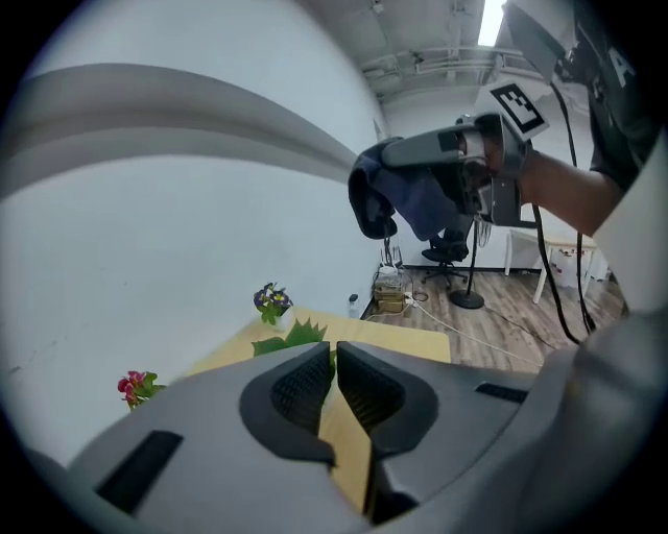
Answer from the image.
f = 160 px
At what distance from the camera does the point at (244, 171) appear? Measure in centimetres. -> 45.1 centimeters
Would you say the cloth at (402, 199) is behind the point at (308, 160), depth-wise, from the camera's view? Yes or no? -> No
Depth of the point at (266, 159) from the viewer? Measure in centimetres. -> 51.8 centimeters
